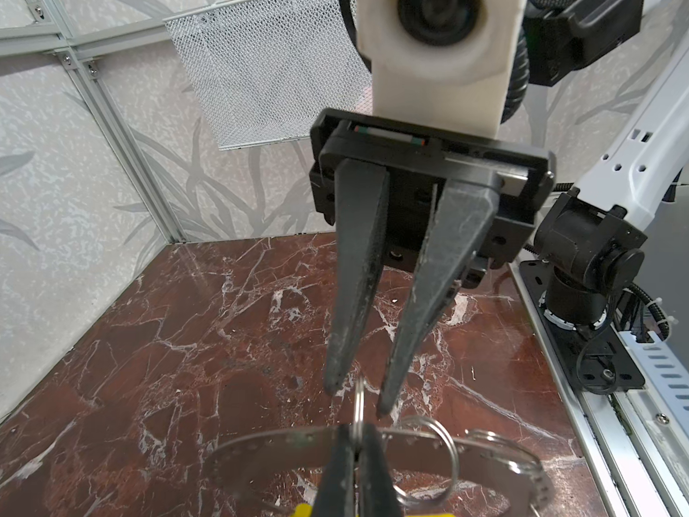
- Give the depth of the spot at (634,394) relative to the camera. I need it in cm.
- 31 cm
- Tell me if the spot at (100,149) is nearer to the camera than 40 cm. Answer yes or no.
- no
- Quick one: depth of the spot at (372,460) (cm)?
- 8 cm
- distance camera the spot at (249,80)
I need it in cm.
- 57 cm
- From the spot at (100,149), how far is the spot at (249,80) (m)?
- 0.34 m
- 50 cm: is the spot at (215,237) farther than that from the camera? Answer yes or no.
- yes
